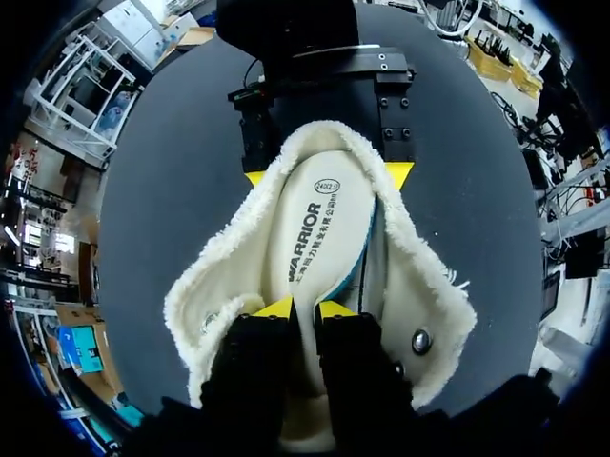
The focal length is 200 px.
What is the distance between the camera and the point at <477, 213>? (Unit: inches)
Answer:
5.0 inches
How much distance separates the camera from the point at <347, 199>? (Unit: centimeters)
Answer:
11.4 centimeters
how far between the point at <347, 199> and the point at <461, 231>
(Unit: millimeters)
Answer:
104 millimeters
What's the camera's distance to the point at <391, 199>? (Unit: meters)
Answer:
0.092 meters
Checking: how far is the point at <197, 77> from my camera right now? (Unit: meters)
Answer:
0.244 meters
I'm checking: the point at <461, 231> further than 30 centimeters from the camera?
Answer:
No
